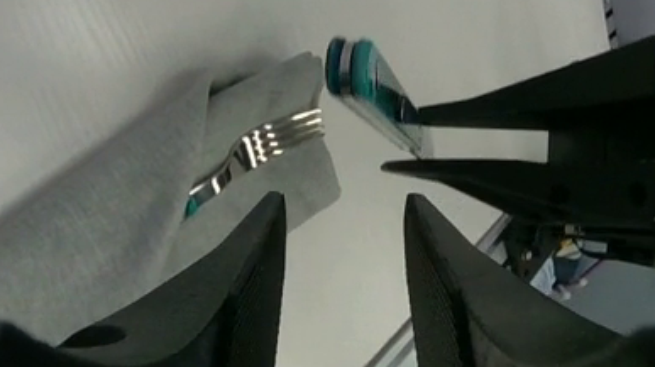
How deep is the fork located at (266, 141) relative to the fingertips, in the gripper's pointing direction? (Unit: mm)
171 millimetres ahead.
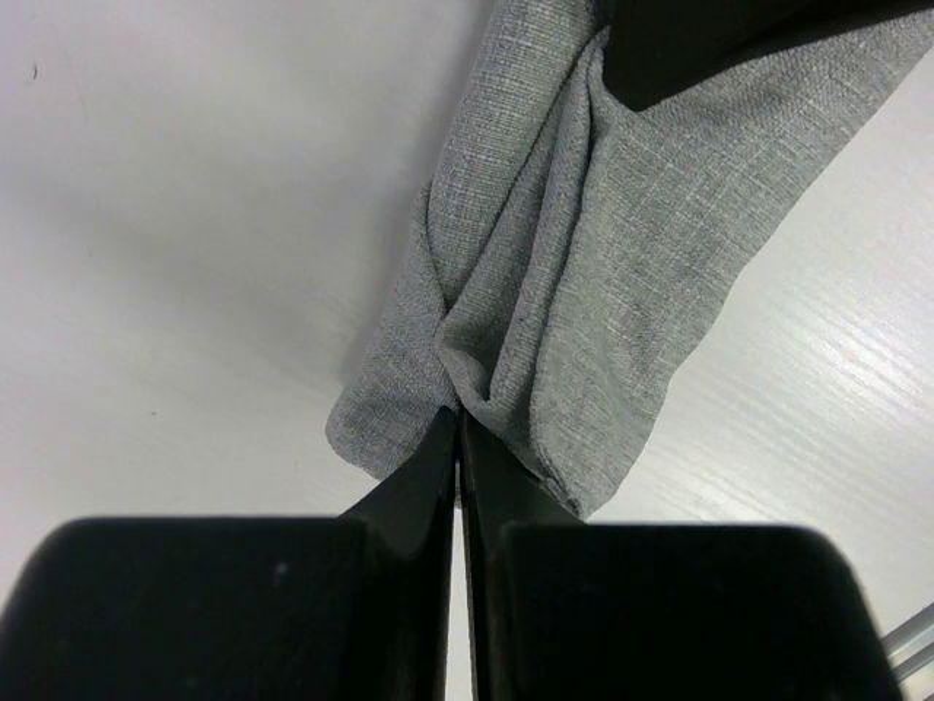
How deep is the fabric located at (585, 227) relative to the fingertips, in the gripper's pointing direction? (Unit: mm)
32 millimetres ahead.
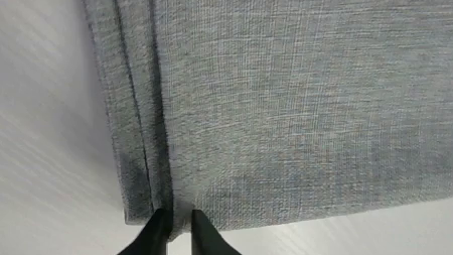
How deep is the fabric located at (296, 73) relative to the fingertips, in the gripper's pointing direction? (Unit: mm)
30 millimetres ahead.
